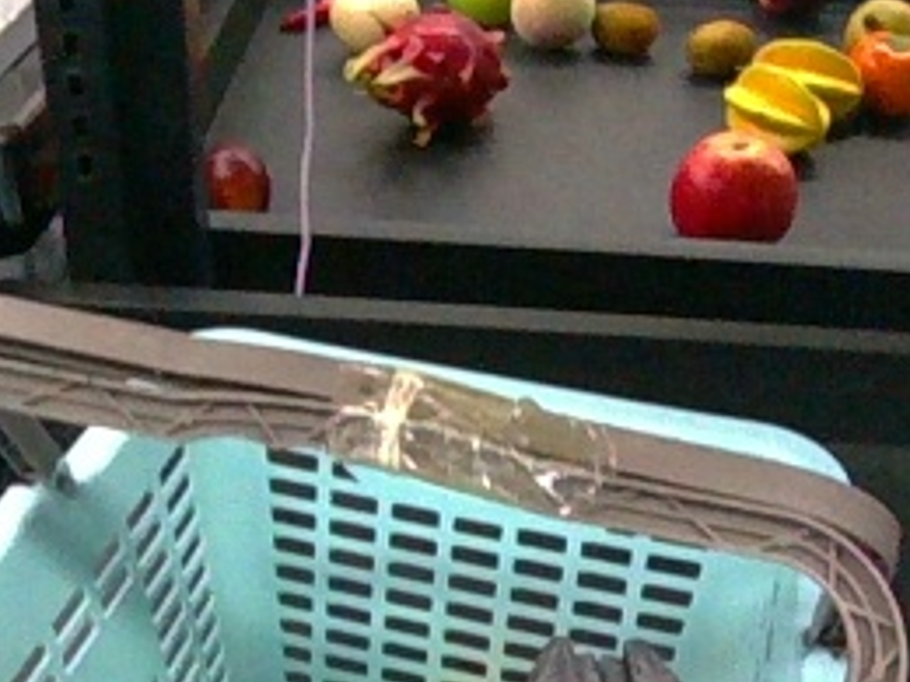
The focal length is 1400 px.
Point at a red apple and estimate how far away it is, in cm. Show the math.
Pixel: (733, 190)
Edges: (674, 181), (796, 189)
Size in the image = sqrt((796 - 674)^2 + (189 - 181)^2) = 122 px
Physical size: about 9.1 cm
Distance from the camera = focal length * physical size / size in the image = 1400 * 9.1 / 122 = 104.4 cm
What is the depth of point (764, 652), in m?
0.504
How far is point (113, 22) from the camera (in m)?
0.794
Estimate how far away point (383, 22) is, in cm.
129.0
